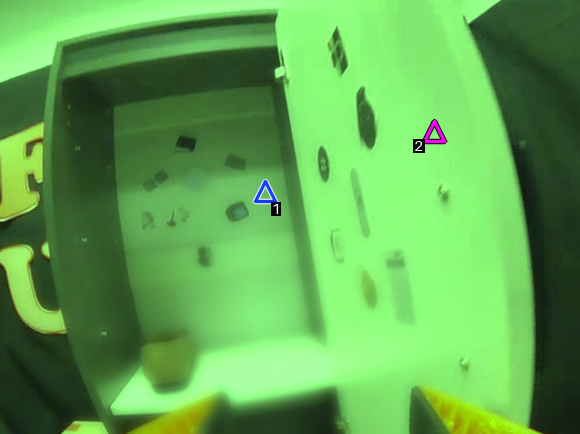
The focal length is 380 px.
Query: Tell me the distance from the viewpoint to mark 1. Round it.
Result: 30 in
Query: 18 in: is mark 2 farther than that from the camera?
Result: no
